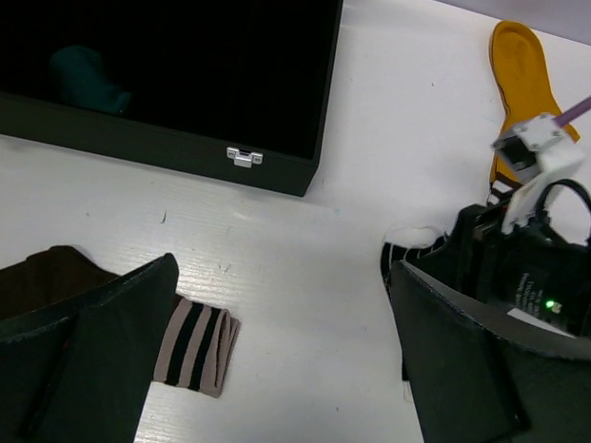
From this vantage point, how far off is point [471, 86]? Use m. 0.480 meters.
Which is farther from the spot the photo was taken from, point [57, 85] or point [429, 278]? Point [57, 85] lies farther out.
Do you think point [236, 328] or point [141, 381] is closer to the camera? Closer: point [141, 381]
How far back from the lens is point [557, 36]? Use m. I'd say 0.533 meters.
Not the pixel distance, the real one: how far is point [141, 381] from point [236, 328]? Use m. Straight line: 0.226 meters.
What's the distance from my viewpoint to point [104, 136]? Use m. It's roughly 0.332 meters from the lens.
